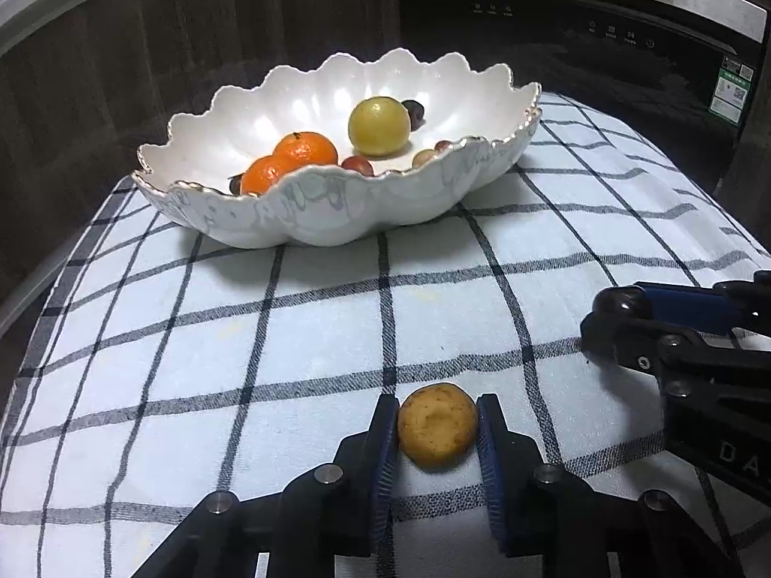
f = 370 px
**Real-world size check: the small tan round fruit @ [439, 416] or the yellow-green fruit @ [379, 123], which is smaller?**
The small tan round fruit

**where is the cloth @ [186, 367] relative to the white scalloped bowl @ [316, 205] in camera left/right, up/down, forward/back terms?**
2.8 inches to the left, then 2.8 inches down, then 0.3 inches forward

**Horizontally, relative to the white scalloped bowl @ [316, 205], is the small tan round fruit @ [439, 416] left or right in the picture?**
Right

**The cloth @ [186, 367] stays where it is. Does the yellow-green fruit @ [379, 123] need to be moved left or right to reach it?**
Left

**If someone slid the white scalloped bowl @ [316, 205] over to the small tan round fruit @ [439, 416], would it travel up or down in the frame?**
Down

**To reach where the yellow-green fruit @ [379, 123] sits, must the white scalloped bowl @ [316, 205] move closer to the camera or farther from the camera?**
Farther

